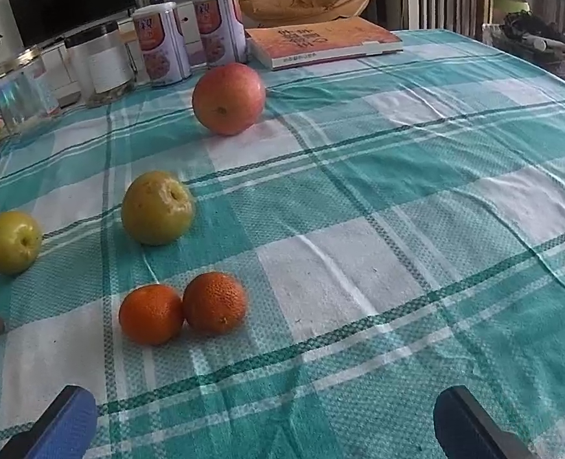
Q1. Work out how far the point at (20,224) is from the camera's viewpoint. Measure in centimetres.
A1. 24.4 cm

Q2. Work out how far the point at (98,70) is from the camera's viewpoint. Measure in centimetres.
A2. 48.4 cm

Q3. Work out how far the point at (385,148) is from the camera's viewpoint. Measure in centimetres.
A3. 32.2 cm

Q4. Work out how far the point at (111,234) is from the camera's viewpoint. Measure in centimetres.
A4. 27.0 cm

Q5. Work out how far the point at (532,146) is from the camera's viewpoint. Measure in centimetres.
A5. 31.3 cm

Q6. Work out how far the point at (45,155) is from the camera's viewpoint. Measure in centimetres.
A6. 41.7 cm

